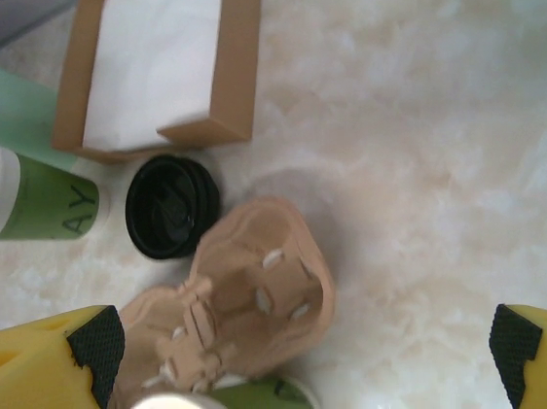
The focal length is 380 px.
[INFO] nearer to end effector the black lid vs the green cup: the black lid
[INFO] fingertip-to-brown pulp cup carrier lateral offset: left: 4.2 centimetres
[INFO] end effector approach offset of the brown pulp cup carrier: 16.1 centimetres
